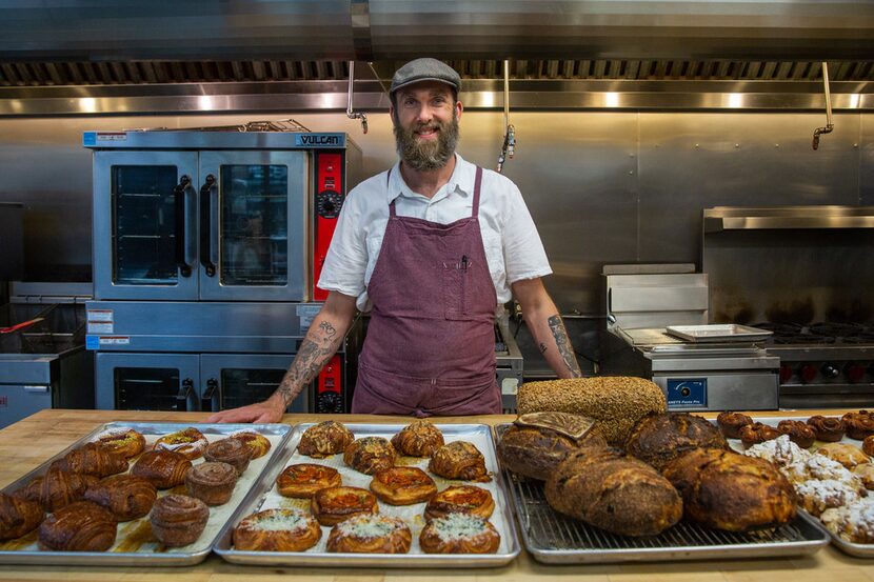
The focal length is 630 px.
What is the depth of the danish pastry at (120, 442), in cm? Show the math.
Edges: (101, 434), (140, 454)
True span ≈ 11.7 cm
Span in the image = √((140 − 101)² + (454 − 434)²) = 44 px
Distance from the camera = focal length × true span ÷ span in the image = 630 × 11.7 ÷ 44 = 167.5 cm
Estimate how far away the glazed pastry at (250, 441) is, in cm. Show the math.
Edges: (242, 431), (264, 455)
True span ≈ 8.9 cm
Span in the image = √((264 − 242)² + (455 − 431)²) = 33 px
Distance from the camera = focal length × true span ÷ span in the image = 630 × 8.9 ÷ 33 = 169.9 cm
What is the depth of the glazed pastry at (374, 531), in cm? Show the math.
Edges: (329, 533), (412, 534)
True span ≈ 15.2 cm
Span in the image = √((412 − 329)² + (534 − 533)²) = 83 px
Distance from the camera = focal length × true span ÷ span in the image = 630 × 15.2 ÷ 83 = 115.4 cm
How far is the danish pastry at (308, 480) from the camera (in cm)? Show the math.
Edges: (276, 480), (341, 480)
True span ≈ 15.2 cm
Span in the image = 341 − 276 = 65 px
Distance from the camera = focal length × true span ÷ span in the image = 630 × 15.2 ÷ 65 = 147.3 cm
